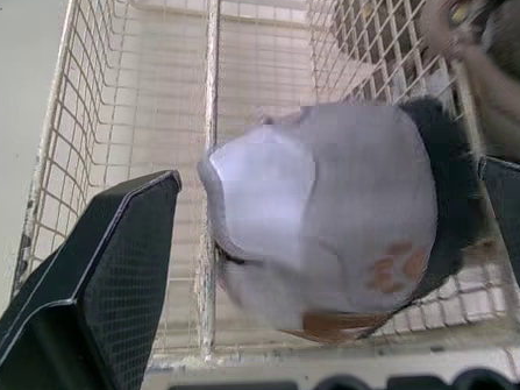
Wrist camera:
Operator: How far does the grey shoe lie from the point of view of this shot? Give it in centimeters.
Robot: approximately 9.6 cm
Operator: With the gripper opened to 10 cm, will the grey shoe fit between the fingers?
Robot: yes
